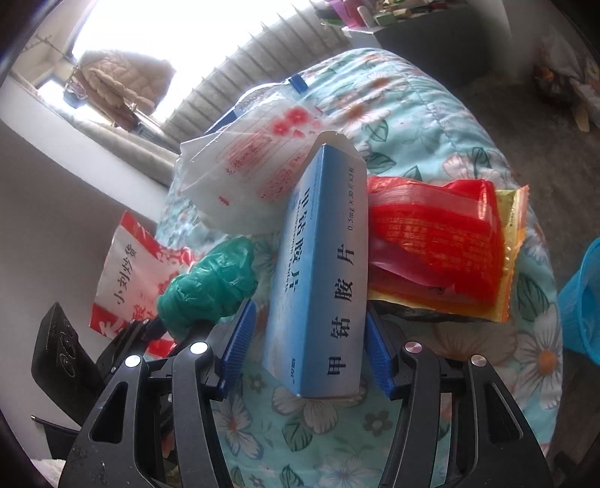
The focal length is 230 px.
1. 81 millimetres: is the light blue medicine box at (x=322, y=262) farther than that from the camera? (Y/N)
Y
2. Does the spot at pixel (x=152, y=304) lie farther from the camera than the spot at pixel (x=409, y=116)? (Y/N)
Y
3. What distance is the spot at pixel (x=338, y=349) from the camera at in millimeters?
95
4. Which of these two is further from the camera: the spot at pixel (x=363, y=338), the spot at pixel (x=392, y=73)?
spot at pixel (x=392, y=73)
5. Please report the distance between the lens and the spot at pixel (x=459, y=134). In millimeters, please.
167
6. need distance the spot at pixel (x=409, y=116) to the light blue medicine box at (x=322, y=262)
In millimeters, please.
205
7. How far does the spot at pixel (x=417, y=95) lie from the point of view of this shot in millimeters?
209
